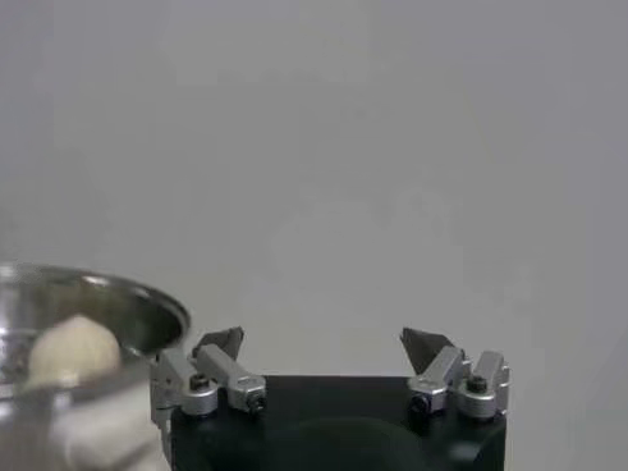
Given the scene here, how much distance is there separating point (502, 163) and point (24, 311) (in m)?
0.54

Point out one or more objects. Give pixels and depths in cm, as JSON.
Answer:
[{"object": "baozi", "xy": [76, 347], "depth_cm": 36.9}, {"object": "steamer", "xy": [32, 309], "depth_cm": 44.5}]

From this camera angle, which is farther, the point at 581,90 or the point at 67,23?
the point at 67,23

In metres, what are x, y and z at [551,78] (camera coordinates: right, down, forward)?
(0.247, -0.163, 0.439)

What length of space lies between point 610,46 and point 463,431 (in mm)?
446

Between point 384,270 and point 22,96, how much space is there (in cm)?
84.5

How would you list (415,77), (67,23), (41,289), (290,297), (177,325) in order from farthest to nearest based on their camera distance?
(67,23) → (290,297) → (415,77) → (41,289) → (177,325)

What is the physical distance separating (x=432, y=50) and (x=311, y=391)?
456 mm

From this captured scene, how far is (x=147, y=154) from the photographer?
69.7 centimetres

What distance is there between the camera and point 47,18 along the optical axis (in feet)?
2.69

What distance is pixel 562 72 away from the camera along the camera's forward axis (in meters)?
0.43

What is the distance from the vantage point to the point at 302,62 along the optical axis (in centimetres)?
57.0

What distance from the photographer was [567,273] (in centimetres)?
42.7

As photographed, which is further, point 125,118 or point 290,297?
point 125,118

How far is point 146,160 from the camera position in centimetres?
69.8

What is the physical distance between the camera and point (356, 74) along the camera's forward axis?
535 millimetres

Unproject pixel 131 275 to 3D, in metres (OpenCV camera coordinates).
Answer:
(-0.316, 0.070, 0.711)

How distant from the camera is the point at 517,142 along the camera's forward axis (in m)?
0.45
